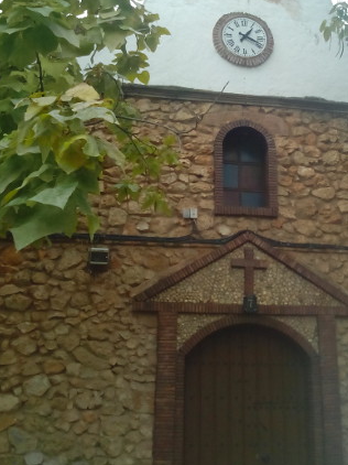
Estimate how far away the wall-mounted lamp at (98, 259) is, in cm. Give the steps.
Endpoints: (98, 246), (98, 269)
Physical size: about 25.3 cm
Apparent size = 269 - 246 = 23 px
Focal length: about 620 px
Depth = focal length * physical size / apparent size = 620 * 25.3 / 23 = 682.0 cm
